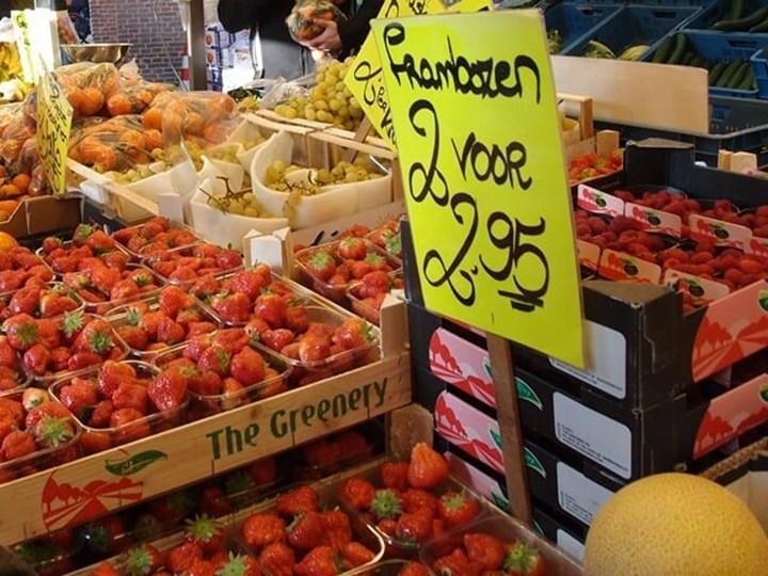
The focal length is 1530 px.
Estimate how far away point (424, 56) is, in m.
1.32
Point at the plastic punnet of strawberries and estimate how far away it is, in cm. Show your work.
Pixel: (410, 499)
Edges: (338, 495), (479, 504)
Span in pixels = √((479 − 338)² + (504 − 495)²) = 141 px
Actual span ≈ 14.1 cm
Distance from the camera = focal length × actual span / span in pixels = 1530 × 14.1 / 141 = 153.0 cm
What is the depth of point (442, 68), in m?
1.30
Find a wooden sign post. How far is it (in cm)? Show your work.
Pixel: (486, 190)
Edges: (452, 15), (529, 518)
Span in pixels = √((529 − 452)² + (518 − 15)²) = 509 px
Actual span ≈ 43.1 cm
Distance from the camera = focal length × actual span / span in pixels = 1530 × 43.1 / 509 = 129.6 cm
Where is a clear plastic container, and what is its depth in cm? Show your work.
Pixel: (507, 536)
Edges: (426, 544), (579, 565)
Span in pixels = √((579 − 426)² + (565 − 544)²) = 154 px
Actual span ≈ 14.8 cm
Distance from the camera = focal length × actual span / span in pixels = 1530 × 14.8 / 154 = 147.0 cm
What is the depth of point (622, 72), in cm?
242.8
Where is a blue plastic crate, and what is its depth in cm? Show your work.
Pixel: (635, 28)
Edges: (561, 52), (700, 9)
Span in pixels = √((700 − 561)² + (52 − 9)²) = 145 px
Actual span ≈ 37.8 cm
Distance from the camera = focal length × actual span / span in pixels = 1530 × 37.8 / 145 = 398.9 cm
